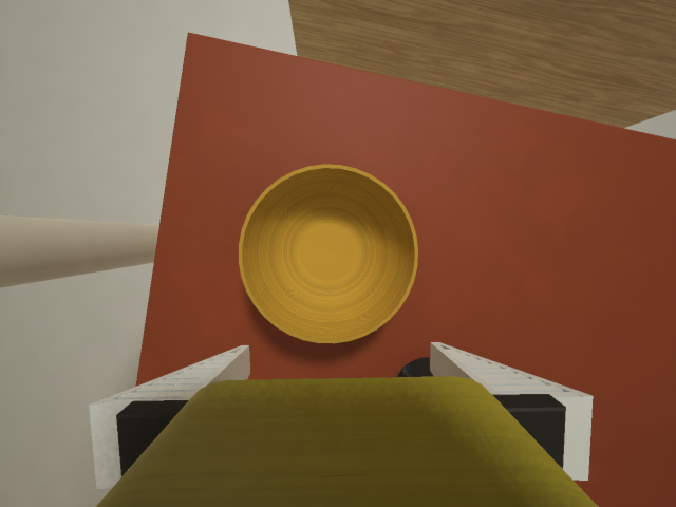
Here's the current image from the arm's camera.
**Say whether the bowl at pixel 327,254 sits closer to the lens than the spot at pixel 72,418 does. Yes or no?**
Yes

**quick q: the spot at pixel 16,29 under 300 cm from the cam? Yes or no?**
Yes

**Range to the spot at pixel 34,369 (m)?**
About 1.178 m

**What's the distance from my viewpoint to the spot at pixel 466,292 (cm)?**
About 29.7 cm

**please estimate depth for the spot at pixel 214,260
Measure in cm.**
About 28.3 cm

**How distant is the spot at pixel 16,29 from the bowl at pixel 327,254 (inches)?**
About 67.1 in

